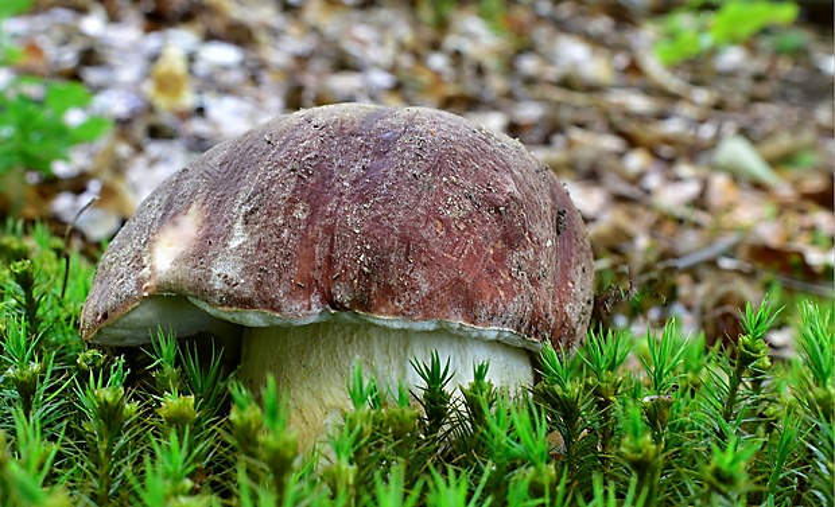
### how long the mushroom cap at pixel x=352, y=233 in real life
around 116mm

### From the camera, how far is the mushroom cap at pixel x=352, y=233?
around 263mm

